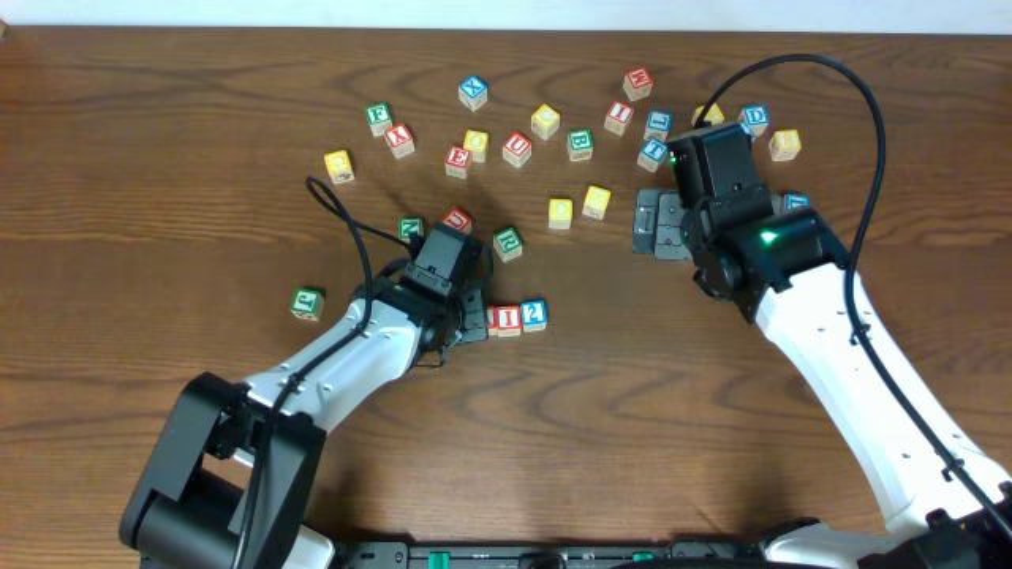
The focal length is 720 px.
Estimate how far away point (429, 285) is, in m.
0.694
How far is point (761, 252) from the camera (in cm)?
51.3
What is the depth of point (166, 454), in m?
0.445
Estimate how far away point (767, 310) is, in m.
0.511
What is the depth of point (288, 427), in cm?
44.5
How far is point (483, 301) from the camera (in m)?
0.811
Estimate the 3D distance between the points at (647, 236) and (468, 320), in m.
0.221
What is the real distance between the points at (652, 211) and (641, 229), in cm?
2.2
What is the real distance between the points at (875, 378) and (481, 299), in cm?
44.4
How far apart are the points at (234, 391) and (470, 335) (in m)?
0.378
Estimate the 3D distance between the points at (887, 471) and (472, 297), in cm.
47.2
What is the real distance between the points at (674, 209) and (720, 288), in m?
0.172
